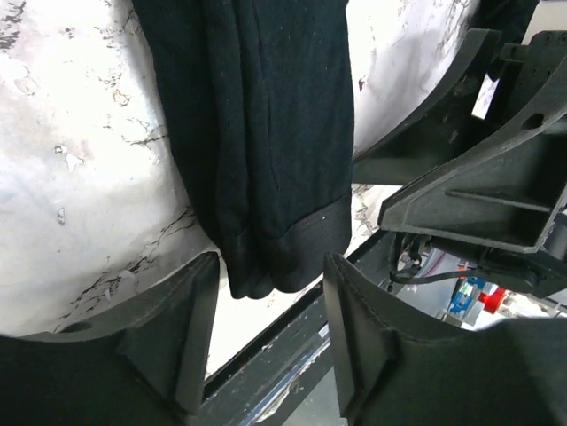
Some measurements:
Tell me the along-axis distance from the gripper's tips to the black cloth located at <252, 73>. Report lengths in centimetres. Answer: 2.2
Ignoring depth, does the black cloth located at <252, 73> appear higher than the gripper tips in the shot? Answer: yes
